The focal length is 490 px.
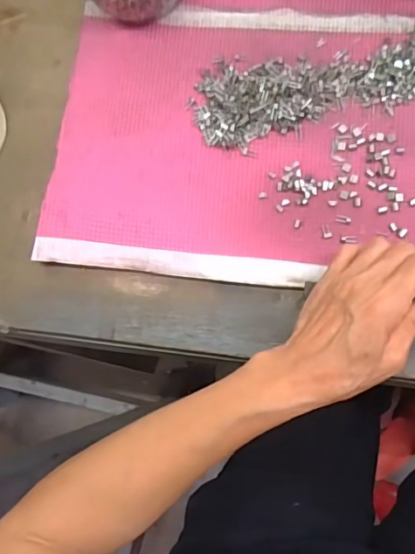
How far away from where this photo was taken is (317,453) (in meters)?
0.547

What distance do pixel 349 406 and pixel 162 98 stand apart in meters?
0.378

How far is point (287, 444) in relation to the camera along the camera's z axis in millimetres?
561

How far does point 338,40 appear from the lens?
0.431m

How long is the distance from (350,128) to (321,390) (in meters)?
0.225

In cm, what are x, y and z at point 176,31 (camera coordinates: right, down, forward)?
(-2.3, -21.0, 46.4)

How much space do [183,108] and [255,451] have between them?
37.7cm

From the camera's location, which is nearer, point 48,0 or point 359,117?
point 359,117

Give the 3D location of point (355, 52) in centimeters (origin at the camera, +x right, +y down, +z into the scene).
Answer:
(12.6, -18.5, 42.2)

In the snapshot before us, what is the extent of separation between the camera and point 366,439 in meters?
0.552

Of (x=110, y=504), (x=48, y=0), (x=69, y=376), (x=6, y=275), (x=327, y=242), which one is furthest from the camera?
(x=69, y=376)

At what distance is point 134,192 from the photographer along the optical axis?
433mm

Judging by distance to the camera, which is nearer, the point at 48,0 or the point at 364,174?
the point at 364,174

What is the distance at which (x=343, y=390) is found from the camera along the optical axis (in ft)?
0.976

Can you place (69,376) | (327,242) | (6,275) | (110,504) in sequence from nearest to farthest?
(110,504), (327,242), (6,275), (69,376)

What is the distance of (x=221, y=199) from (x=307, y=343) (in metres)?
0.154

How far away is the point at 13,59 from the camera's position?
502mm

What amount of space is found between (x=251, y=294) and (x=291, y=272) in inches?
1.42

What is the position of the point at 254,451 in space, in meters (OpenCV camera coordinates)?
(0.057, 0.208, 0.567)

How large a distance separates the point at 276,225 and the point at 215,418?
0.163 metres

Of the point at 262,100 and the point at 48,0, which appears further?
the point at 48,0

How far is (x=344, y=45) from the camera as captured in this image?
0.428m

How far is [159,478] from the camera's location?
31.6 centimetres
